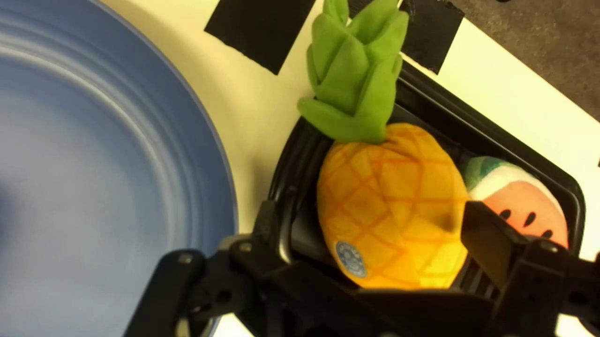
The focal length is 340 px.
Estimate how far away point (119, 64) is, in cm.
16.8
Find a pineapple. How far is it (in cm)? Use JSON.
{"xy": [389, 196], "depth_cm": 16.2}
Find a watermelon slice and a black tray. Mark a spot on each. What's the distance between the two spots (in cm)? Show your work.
Watermelon slice: pixel (527, 211), depth ≈ 20.9 cm
Black tray: pixel (433, 105), depth ≈ 22.1 cm
Offset in the image plane ≈ 8.5 cm
Depth offset = 22.1 − 20.9 = 1.2 cm
Straight-line distance = √(offset in the image plane² + depth offset²) = √(8.5² + 1.2²) = 8.6 cm
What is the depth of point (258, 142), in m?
0.21
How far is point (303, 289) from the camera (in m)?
0.09
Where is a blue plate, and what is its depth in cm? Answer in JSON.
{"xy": [93, 154], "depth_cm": 18.4}
